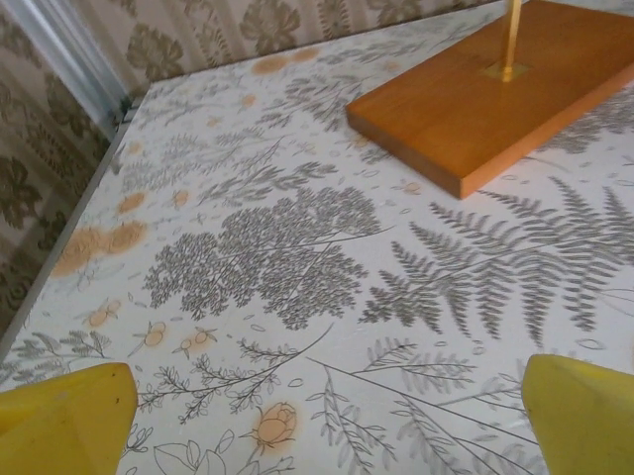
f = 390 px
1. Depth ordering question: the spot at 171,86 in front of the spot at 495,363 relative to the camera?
no
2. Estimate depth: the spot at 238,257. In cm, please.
24.8 cm
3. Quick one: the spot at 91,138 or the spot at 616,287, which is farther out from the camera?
the spot at 91,138
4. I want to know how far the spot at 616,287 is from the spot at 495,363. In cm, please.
7.1 cm
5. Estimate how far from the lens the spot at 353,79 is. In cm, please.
35.7 cm
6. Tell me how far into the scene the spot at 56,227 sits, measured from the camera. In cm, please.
38.8 cm
